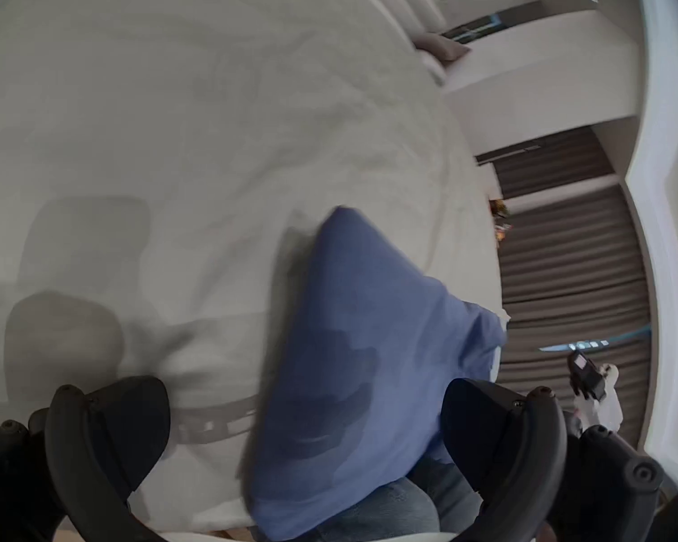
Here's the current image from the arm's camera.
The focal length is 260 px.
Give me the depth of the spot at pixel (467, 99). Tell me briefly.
Around 5.0 ft.
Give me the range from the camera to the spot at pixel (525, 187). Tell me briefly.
9.3 ft.
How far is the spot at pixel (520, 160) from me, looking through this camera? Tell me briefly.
Close to 9.5 ft.
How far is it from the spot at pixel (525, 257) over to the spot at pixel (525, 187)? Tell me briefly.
They're about 3.3 ft apart.
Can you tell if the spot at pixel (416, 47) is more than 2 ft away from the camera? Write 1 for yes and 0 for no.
1
